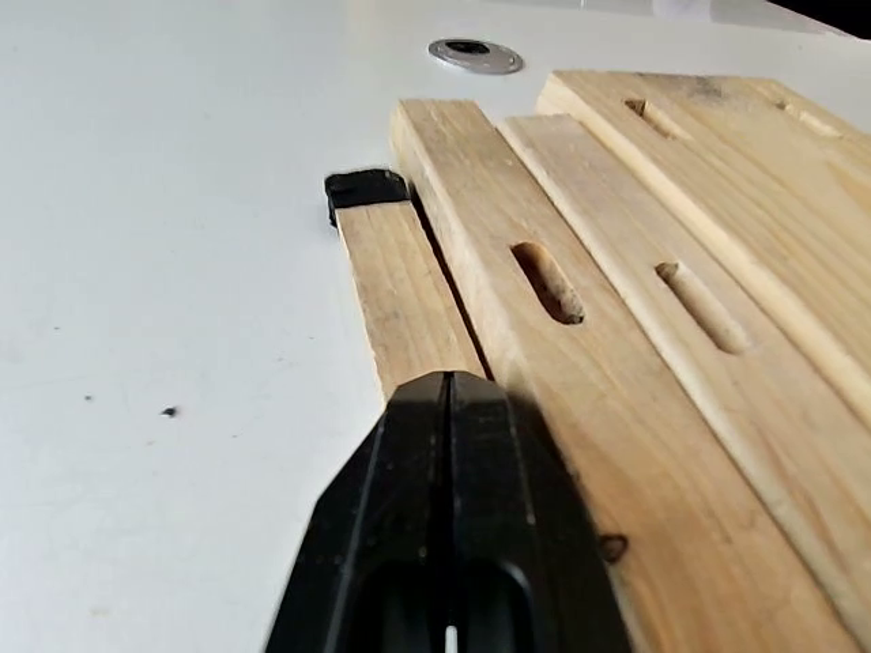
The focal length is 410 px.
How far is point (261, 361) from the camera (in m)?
0.108
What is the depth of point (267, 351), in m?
0.110
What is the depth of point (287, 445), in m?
0.094
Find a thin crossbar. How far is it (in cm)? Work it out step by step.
Pixel: (402, 294)
Endpoints: (357, 291), (444, 265)
Apparent size = √((444 − 357)² + (291 − 265)²) = 91 px
True size ≈ 2.6 cm
Distance from the camera = focal length × true size ÷ apparent size = 410 × 2.6 ÷ 91 = 11.7 cm
